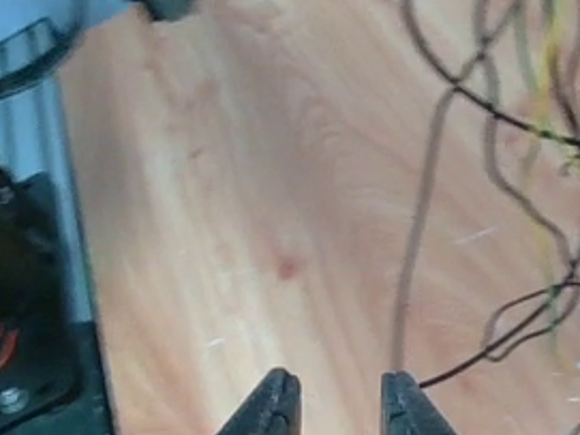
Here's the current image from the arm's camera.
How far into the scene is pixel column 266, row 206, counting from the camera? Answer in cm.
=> Roughly 49.9 centimetres from the viewpoint.
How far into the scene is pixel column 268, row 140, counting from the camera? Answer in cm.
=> Roughly 53.5 centimetres from the viewpoint.
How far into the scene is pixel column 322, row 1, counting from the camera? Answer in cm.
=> Roughly 60.9 centimetres from the viewpoint.
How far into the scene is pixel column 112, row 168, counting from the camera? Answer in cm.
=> Roughly 58.3 centimetres from the viewpoint.
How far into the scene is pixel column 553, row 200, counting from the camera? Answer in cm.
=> Roughly 41.7 centimetres from the viewpoint.
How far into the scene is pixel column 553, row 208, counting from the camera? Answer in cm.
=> Roughly 41.4 centimetres from the viewpoint.
